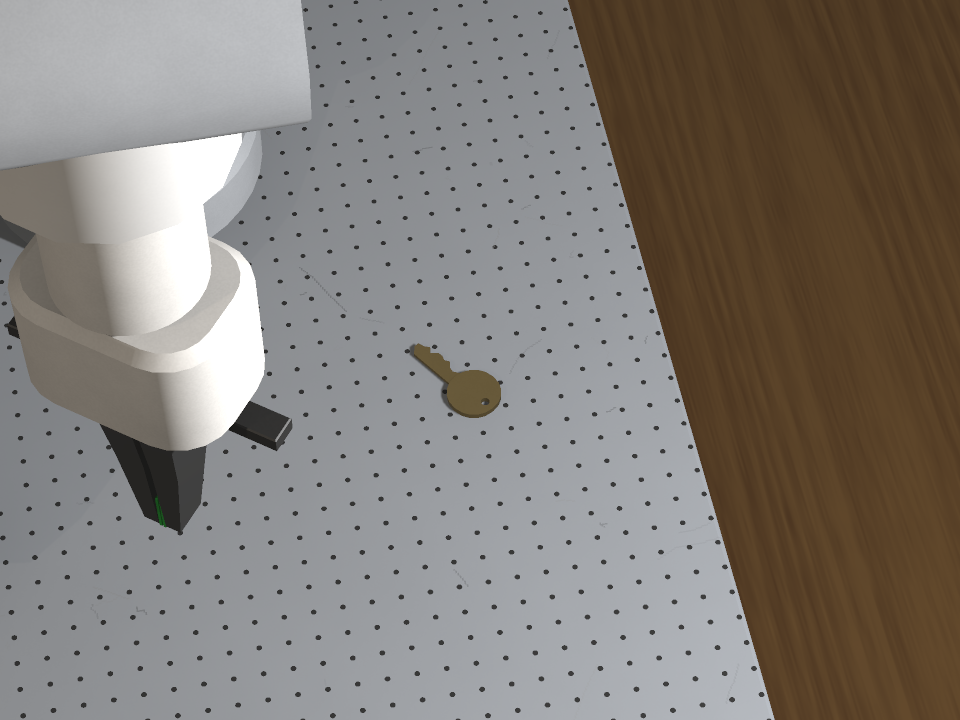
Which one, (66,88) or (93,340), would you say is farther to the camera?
(93,340)

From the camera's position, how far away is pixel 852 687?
211.1cm

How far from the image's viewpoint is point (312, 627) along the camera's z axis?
3.969 ft

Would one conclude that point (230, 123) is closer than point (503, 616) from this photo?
Yes

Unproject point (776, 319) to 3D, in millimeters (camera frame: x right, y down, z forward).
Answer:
(243, -33, 2309)

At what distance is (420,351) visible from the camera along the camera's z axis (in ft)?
4.234

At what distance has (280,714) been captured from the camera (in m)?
1.186

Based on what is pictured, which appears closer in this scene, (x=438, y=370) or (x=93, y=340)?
(x=93, y=340)

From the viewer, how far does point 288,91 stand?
0.725 m

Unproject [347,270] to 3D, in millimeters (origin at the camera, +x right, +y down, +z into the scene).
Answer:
(-62, -42, 1321)

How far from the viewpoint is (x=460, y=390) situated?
1.277 meters

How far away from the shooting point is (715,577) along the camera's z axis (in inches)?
48.12

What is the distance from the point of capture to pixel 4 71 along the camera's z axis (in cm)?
70.2

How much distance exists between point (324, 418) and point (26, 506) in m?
0.138

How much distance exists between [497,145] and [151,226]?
1.961ft

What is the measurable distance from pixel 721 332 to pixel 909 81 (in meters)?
0.322
